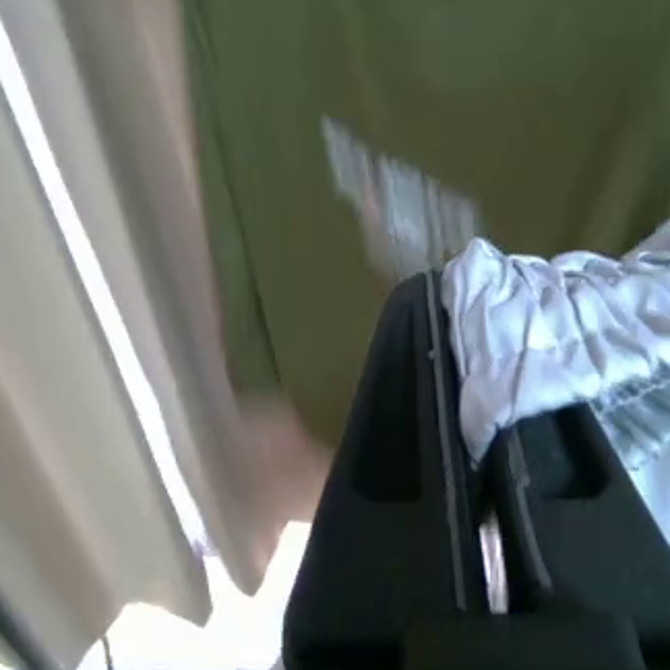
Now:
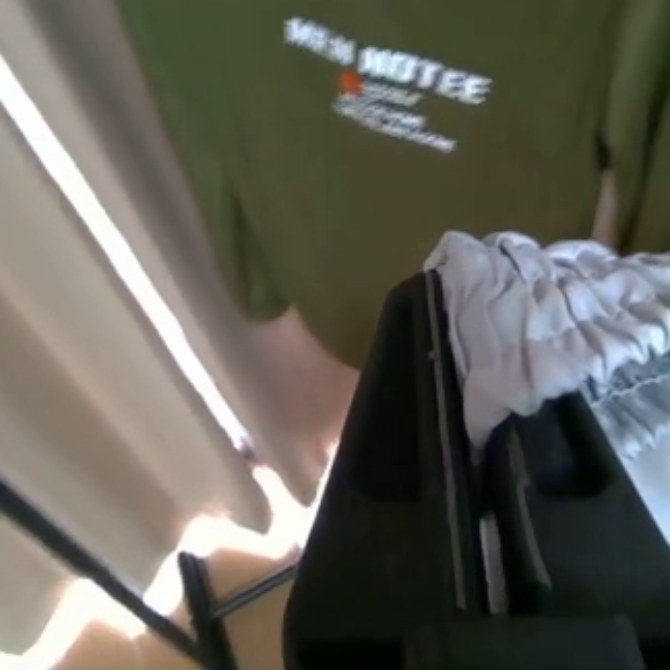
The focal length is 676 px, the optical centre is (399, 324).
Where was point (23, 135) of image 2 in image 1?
[57, 223]
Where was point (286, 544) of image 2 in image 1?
[222, 638]
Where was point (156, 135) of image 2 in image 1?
[173, 234]
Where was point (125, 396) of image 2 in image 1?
[89, 476]
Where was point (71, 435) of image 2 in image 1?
[25, 511]
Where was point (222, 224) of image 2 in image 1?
[218, 320]
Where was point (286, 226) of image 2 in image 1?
[281, 329]
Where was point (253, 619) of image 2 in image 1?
out of view
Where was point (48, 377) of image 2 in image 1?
[16, 450]
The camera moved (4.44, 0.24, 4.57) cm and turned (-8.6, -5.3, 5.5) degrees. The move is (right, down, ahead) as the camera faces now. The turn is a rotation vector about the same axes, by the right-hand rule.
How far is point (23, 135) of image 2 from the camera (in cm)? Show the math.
Match in image 1: (57, 223)
Lens distortion: small
With the camera's turn undone = (57, 223) rotated by (8.6, 5.3, -5.5) degrees = (111, 153)
Parallax in x = 111 − 23 = 88 px
Pixels from centre = 111 − 399 = -288 px
Depth = (focal length × move right − pixels from centre × move ahead) ÷ parallax = (676 × 4.44 − (-288) × 4.57) ÷ 88 = (3001.44 − (-1316.16)) ÷ 88 = 4317.6 ÷ 88 = 49.1 cm
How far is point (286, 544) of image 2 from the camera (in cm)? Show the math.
Match in image 1: (222, 638)
Lens distortion: small
With the camera's turn undone = (222, 638) rotated by (8.6, 5.3, -5.5) degrees = (319, 529)
Parallax in x = 319 − 286 = 33 px
Pixels from centre = 319 − 399 = -80 px
Depth = (focal length × move right − pixels from centre × move ahead) ÷ parallax = (676 × 4.44 − (-80) × 4.57) ÷ 33 = (3001.44 − (-365.6)) ÷ 33 = 3367.04 ÷ 33 = 102.0 cm
